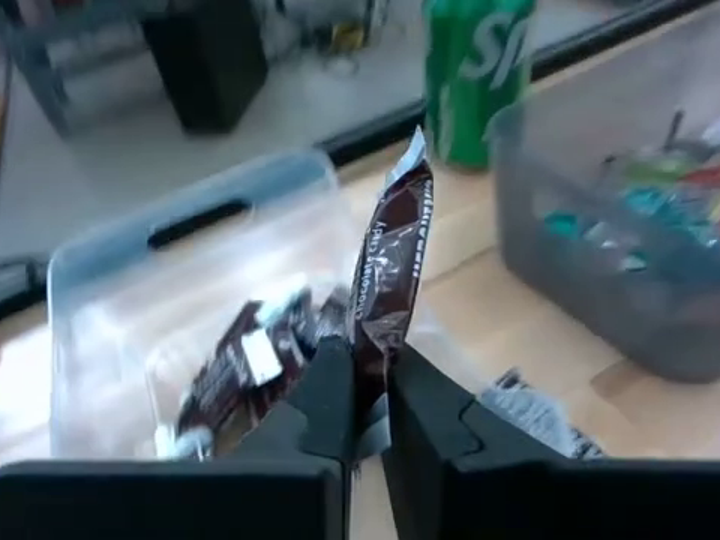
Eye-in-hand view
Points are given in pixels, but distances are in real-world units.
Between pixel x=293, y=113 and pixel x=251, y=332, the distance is 2181 millimeters.
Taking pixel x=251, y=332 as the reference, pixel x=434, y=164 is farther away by 125 millimeters.
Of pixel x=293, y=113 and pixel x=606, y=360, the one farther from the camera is pixel x=293, y=113.
